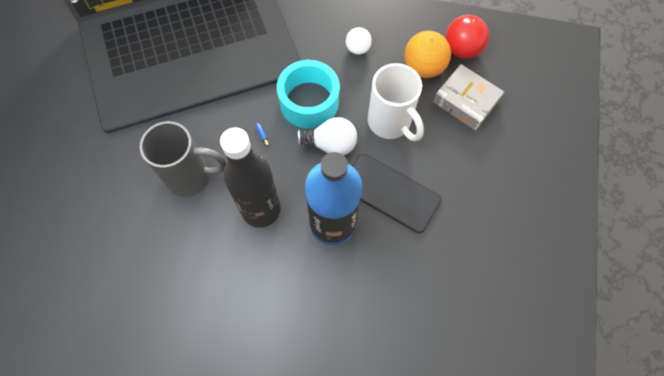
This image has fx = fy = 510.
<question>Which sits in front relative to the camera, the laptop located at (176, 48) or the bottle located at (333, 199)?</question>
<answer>the bottle</answer>
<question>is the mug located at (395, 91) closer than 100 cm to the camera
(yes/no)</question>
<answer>yes</answer>
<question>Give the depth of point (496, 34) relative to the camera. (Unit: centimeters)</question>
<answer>89.1 cm</answer>
